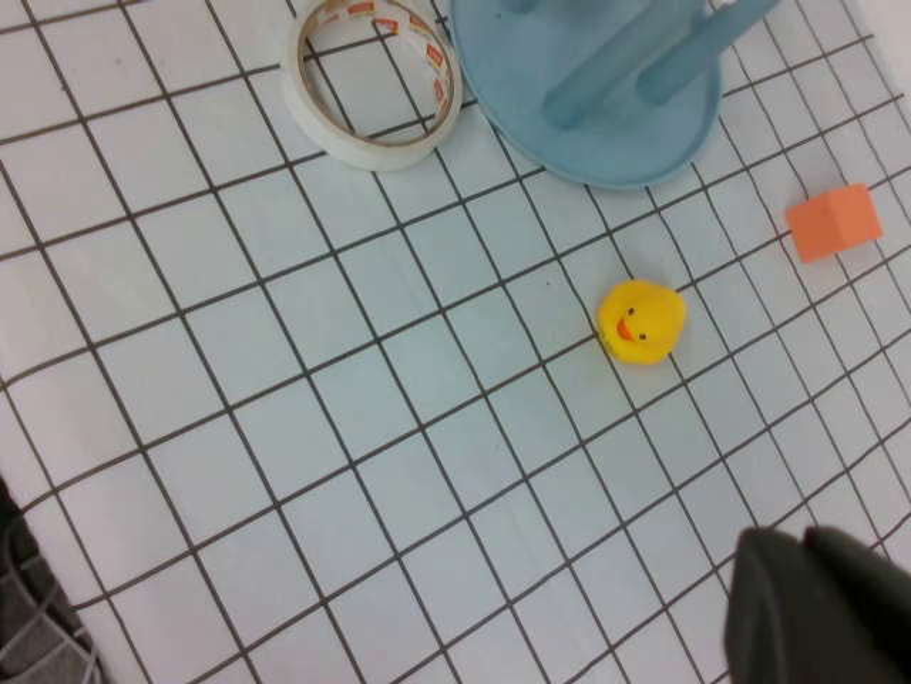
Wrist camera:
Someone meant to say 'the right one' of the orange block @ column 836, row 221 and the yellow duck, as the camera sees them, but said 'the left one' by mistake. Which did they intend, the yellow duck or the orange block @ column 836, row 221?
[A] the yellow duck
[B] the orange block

B

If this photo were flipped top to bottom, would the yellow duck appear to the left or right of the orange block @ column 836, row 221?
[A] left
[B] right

A

